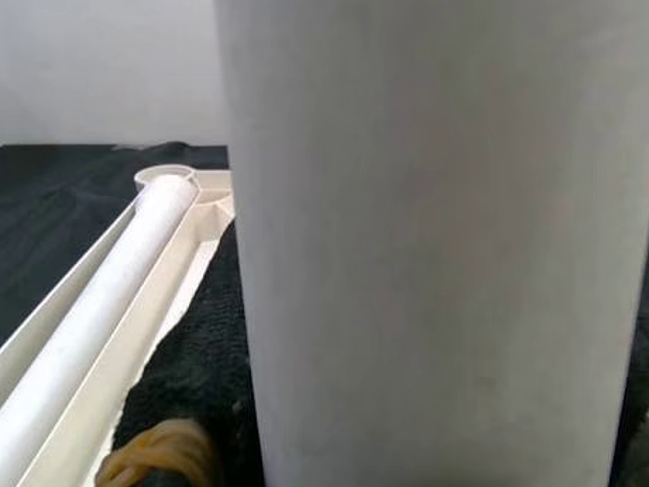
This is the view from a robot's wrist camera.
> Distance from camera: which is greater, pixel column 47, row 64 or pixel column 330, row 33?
pixel column 47, row 64
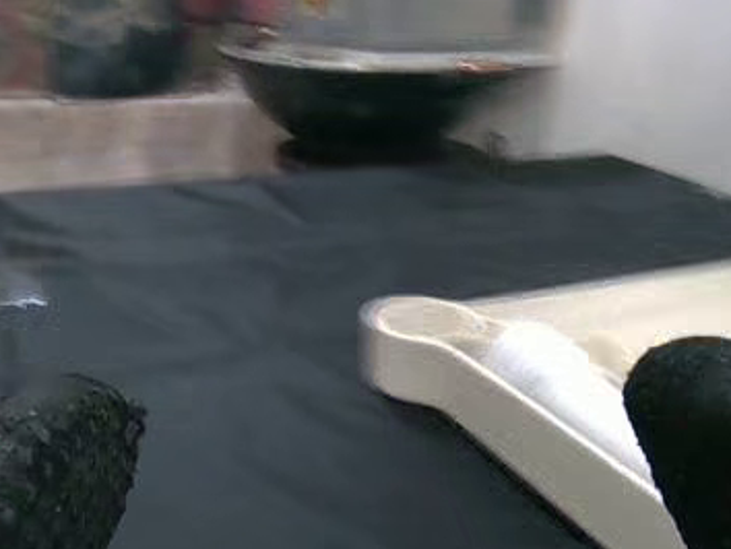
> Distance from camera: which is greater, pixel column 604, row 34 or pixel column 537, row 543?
pixel column 604, row 34
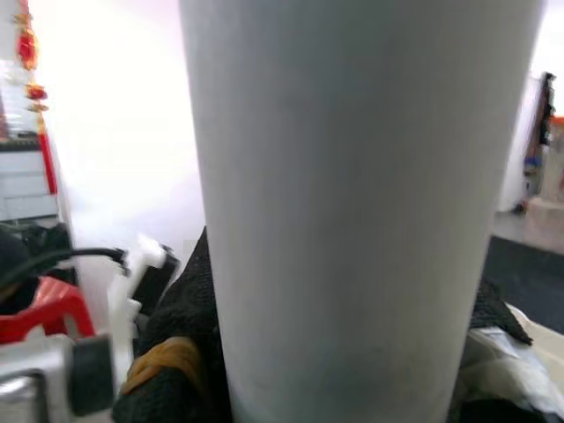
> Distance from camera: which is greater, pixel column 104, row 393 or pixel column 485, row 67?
pixel column 104, row 393
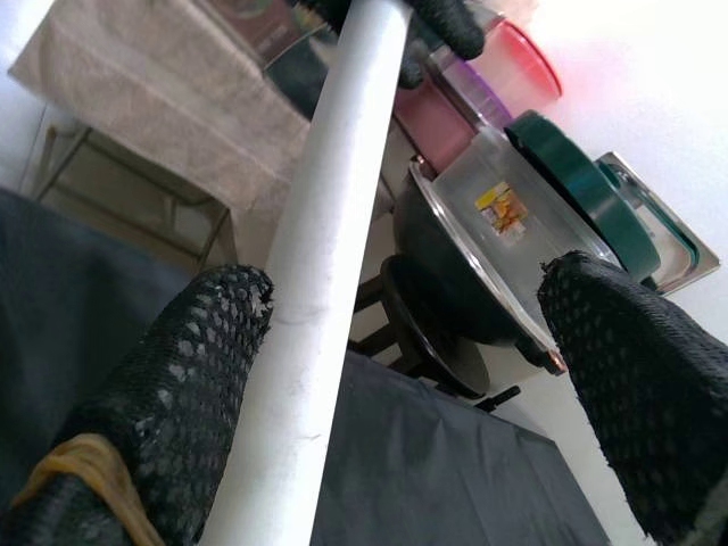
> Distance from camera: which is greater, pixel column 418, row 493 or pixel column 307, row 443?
pixel column 418, row 493
